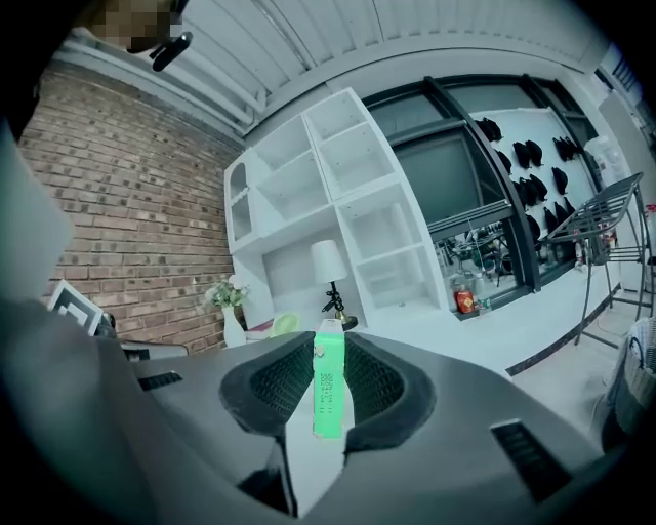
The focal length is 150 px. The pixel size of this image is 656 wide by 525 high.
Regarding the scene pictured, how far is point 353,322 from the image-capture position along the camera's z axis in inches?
24.13

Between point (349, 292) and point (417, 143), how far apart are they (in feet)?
4.500

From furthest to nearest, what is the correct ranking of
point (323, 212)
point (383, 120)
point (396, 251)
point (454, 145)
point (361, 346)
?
1. point (383, 120)
2. point (454, 145)
3. point (323, 212)
4. point (396, 251)
5. point (361, 346)

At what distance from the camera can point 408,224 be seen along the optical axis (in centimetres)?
62.9

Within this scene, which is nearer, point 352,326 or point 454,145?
point 352,326

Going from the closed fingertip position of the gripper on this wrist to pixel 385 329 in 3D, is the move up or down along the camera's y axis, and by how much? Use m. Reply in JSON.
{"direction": "down", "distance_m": 0.189}

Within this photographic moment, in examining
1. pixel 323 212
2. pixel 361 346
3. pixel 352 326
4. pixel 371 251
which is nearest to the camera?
pixel 361 346

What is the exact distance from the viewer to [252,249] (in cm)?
91.1

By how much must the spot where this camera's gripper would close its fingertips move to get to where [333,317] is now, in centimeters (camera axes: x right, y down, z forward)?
(3.5, 28.6, 74.8)

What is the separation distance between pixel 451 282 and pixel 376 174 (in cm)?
99.2

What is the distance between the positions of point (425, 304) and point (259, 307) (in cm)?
93.5

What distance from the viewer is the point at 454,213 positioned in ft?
3.365

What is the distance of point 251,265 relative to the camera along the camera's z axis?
99.2 cm

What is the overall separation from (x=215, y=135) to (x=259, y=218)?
1.205 meters

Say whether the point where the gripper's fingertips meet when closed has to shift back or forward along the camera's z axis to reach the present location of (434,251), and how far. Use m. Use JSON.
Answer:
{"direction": "forward", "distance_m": 0.359}

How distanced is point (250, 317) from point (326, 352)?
940 mm

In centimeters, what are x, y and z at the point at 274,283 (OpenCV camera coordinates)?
(-41.1, 19.2, 112.7)

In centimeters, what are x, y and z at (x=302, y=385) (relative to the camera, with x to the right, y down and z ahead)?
(-1.7, 8.4, 8.5)

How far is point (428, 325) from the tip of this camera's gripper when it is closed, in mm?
451

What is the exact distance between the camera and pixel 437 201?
3.521 feet

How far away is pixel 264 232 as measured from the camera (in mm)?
785

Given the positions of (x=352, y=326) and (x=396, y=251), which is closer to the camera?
(x=396, y=251)

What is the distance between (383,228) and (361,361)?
2.724 ft

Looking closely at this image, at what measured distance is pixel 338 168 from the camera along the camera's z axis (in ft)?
2.718

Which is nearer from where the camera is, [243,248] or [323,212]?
[323,212]

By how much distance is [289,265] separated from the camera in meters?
1.070

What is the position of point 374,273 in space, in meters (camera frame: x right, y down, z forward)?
(0.256, 0.085, 0.846)
